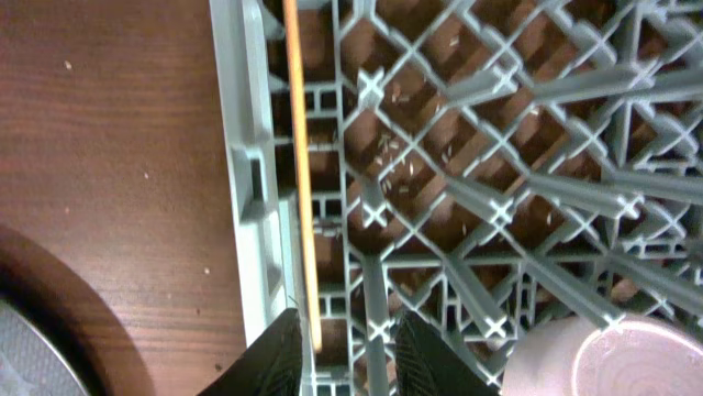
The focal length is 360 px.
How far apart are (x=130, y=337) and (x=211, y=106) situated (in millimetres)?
184

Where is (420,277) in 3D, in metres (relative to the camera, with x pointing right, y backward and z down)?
(0.049, -0.244, 0.055)

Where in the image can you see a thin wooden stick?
(299, 165)

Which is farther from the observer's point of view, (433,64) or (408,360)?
(433,64)

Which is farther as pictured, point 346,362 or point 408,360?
point 346,362

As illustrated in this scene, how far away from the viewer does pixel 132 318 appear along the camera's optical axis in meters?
0.265

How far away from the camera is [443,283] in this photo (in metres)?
0.242

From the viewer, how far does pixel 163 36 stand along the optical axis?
9.33 inches

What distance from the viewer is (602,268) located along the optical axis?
0.235 meters

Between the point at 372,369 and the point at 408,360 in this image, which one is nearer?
the point at 408,360

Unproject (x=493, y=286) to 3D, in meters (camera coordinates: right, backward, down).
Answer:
(0.102, -0.248, 0.063)

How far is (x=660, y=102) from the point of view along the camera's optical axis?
0.724 feet

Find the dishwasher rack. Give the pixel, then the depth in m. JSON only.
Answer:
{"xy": [247, 165], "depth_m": 0.153}

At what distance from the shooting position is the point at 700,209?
226 mm

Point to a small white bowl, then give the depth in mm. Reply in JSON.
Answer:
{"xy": [626, 352], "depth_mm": 182}

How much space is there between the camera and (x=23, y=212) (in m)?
0.257

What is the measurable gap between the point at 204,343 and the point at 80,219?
0.420 feet

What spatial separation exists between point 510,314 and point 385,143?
0.146 m

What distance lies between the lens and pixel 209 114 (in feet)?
0.797

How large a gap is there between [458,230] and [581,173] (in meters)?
0.087
